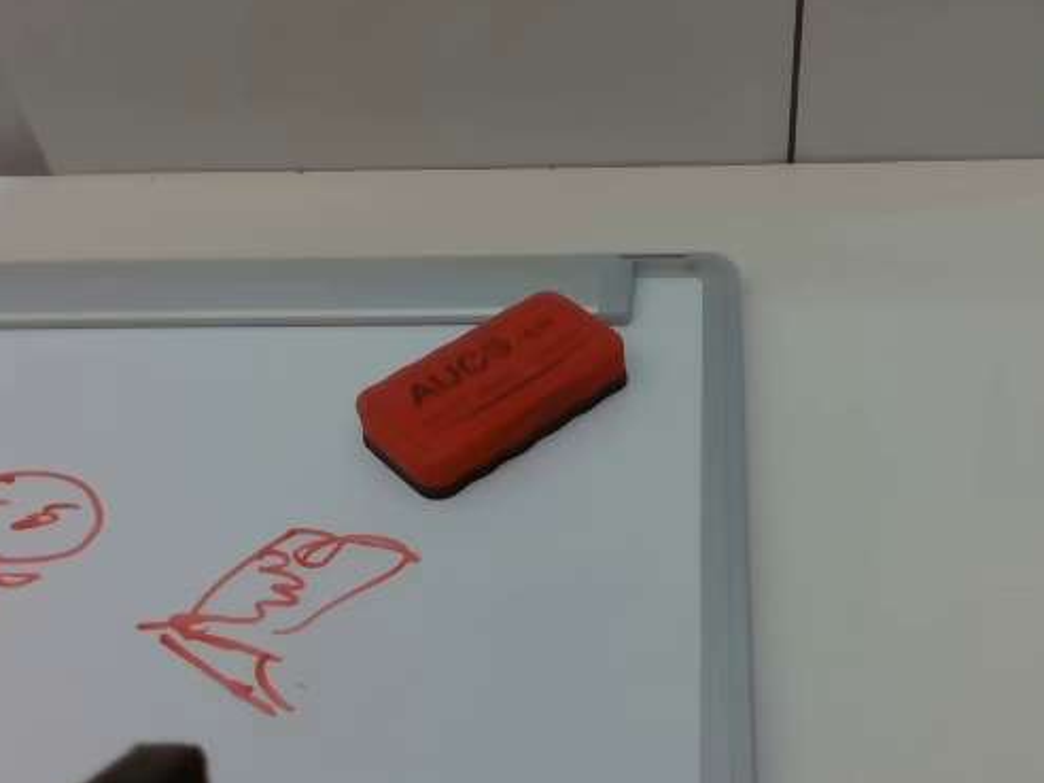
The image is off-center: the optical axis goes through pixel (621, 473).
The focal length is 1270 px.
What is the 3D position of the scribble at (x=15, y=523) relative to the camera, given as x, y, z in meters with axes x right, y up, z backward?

(-0.245, -0.020, -0.522)

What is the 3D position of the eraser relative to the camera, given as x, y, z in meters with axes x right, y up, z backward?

(-0.065, 0.026, -0.522)

